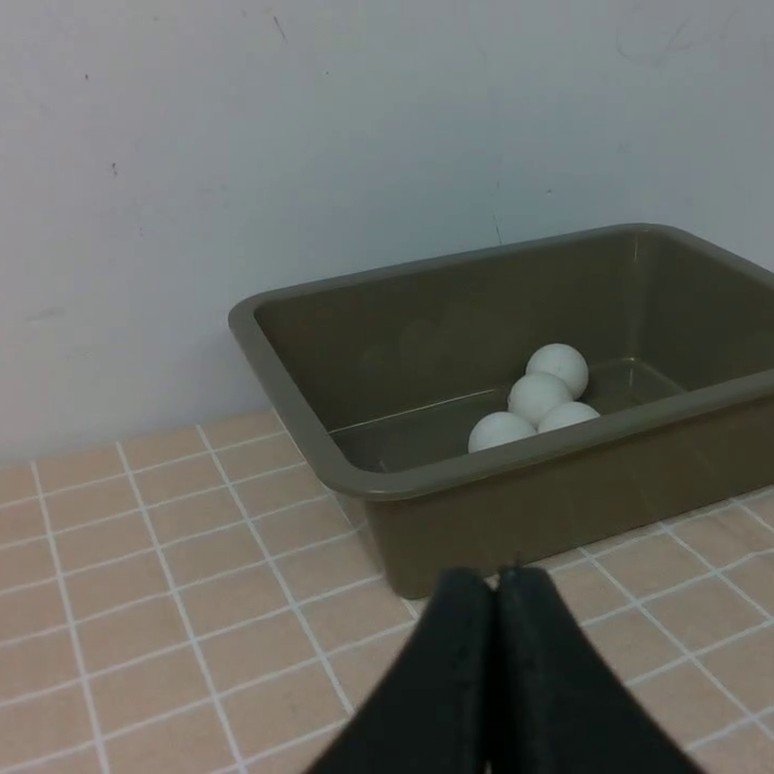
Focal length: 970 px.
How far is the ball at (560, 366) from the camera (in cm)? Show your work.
Actual size: about 3.7 cm
Opposite edges: (535, 352), (587, 381)
Size in the image = sqrt((587 - 535)^2 + (381 - 352)^2) = 60 px
Depth = focal length * actual size / size in the image = 970 * 3.7 / 60 = 59.8 cm
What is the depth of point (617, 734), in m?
0.079
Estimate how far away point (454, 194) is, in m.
0.629
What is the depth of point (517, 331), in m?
0.634
